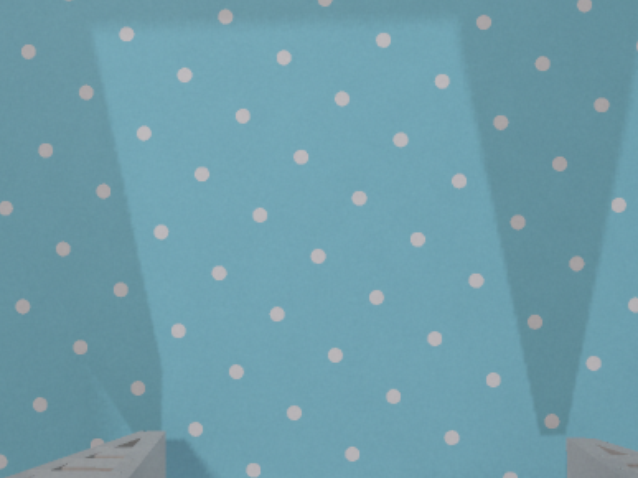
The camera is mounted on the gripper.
depth of the point at (76,440)
Tell me briefly.
About 0.131 m.
depth from camera for the point at (505,374)
Tell me briefly.
It's 0.132 m away.
i need the depth for the point at (365,193)
Tell me briefly.
Depth: 0.127 m.
Checking: how far is the point at (628,279) from my camera right now? Tell me briefly.
Somewhere near 0.131 m.
What distance is the point at (470,119) from the camera at? Tell me briefly.
Approximately 0.126 m.
